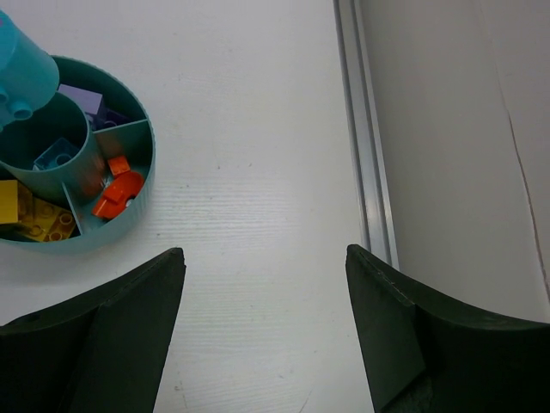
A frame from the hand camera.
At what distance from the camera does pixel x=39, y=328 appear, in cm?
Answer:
6.4 cm
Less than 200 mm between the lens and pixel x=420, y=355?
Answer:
yes
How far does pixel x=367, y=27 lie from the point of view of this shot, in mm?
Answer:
543 mm
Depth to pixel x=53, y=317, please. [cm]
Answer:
7.4 cm
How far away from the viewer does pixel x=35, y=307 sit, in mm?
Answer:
295 mm
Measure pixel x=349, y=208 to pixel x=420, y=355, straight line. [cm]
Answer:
36.3 cm
